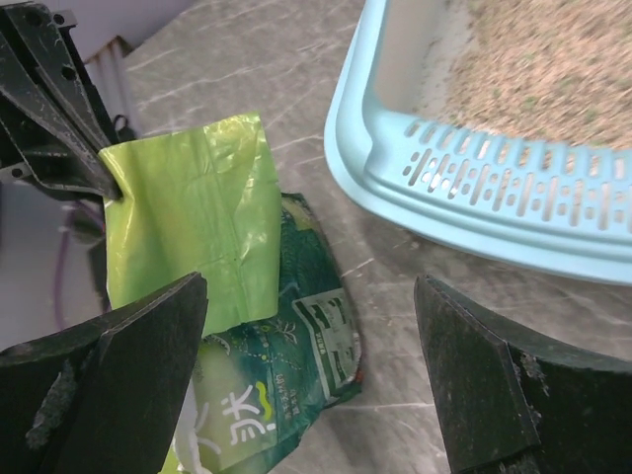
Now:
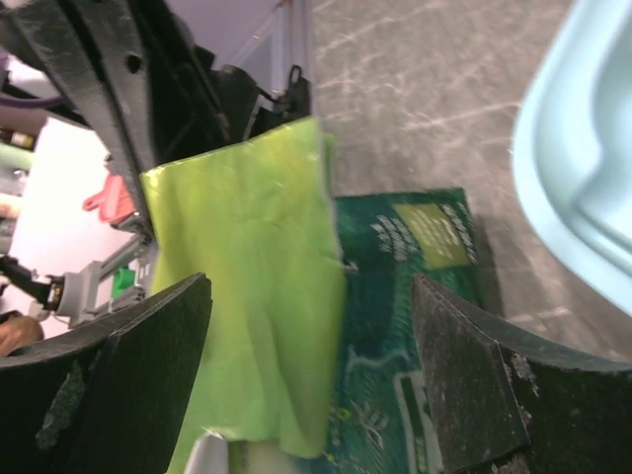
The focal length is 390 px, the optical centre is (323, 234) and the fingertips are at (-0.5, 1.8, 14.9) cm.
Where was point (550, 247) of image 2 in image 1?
[356, 199]
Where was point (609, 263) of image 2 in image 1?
[388, 200]
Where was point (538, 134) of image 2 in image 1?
[337, 136]
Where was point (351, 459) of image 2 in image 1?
[278, 355]
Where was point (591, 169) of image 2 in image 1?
[370, 149]
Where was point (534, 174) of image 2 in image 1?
[340, 159]
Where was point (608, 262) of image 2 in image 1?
[388, 200]
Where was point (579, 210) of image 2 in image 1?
[368, 173]
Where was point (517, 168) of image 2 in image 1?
[329, 159]
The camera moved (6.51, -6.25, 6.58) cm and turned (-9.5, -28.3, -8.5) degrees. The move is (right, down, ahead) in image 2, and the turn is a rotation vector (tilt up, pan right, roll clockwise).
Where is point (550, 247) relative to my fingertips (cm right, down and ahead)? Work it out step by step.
Match in image 1: (356, 199)
Lens distortion: small
With the camera's turn undone = (356, 199) rotated by (9.5, 28.3, 8.5) degrees = (594, 141)
Shift in y = 141 - 247 = -106 px
Pixels from centre = 141 - 234 = -93 px
Depth = (focal length * move down - pixels from centre * move ahead) / shift = (390 * (-6.25) - (-93) * 6.58) / (-106) = (-2437.5 - (-611.94)) / (-106) = -1825.56 / (-106) = 17.2 cm
Right of the camera = (x - centre x) * depth / focal length = (550 - 323) * 17.2 / 390 = 10.0 cm
Down from the camera = (y - centre y) * depth / focal length = (247 - 234) * 17.2 / 390 = 0.6 cm
Offset = (right, down, depth) - fingertips = (10.0, 0.6, 17.2) - (-0.5, 1.8, 14.9) = (10.5, -1.2, 2.3) cm
Is that point where the fingertips would close? no
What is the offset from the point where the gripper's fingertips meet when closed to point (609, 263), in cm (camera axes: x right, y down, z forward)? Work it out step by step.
Match in image 1: (388, 200)
Lens distortion: small
With the camera's turn undone = (388, 200) rotated by (9.5, 28.3, 8.5) degrees = (643, 145)
Shift in y = 145 - 263 = -118 px
Pixels from centre = 145 - 234 = -89 px
Depth = (focal length * move down - pixels from centre * move ahead) / shift = (390 * (-6.25) - (-89) * 6.58) / (-118) = (-2437.5 - (-585.62)) / (-118) = -1851.88 / (-118) = 15.7 cm
Right of the camera ~ 11.7 cm
Down from the camera ~ 1.2 cm
Offset = (right, down, depth) - fingertips = (11.7, 1.2, 15.7) - (-0.5, 1.8, 14.9) = (12.2, -0.6, 0.8) cm
Is that point where the fingertips would close? no
